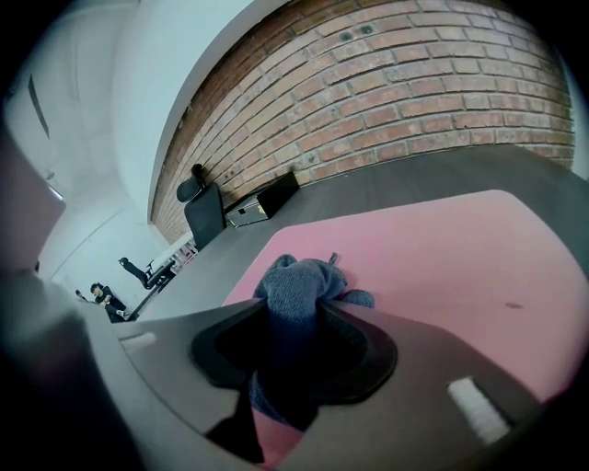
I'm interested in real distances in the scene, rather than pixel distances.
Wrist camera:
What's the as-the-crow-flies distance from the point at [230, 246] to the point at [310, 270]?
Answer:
33.3 cm
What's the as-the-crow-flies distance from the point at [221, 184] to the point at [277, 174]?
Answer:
42.1 cm
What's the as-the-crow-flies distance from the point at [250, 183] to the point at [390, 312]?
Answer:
74.1 cm
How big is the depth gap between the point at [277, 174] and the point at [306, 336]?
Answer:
51.8 cm
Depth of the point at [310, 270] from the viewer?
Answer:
10.3 cm
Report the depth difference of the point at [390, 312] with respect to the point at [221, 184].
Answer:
-69.6 cm
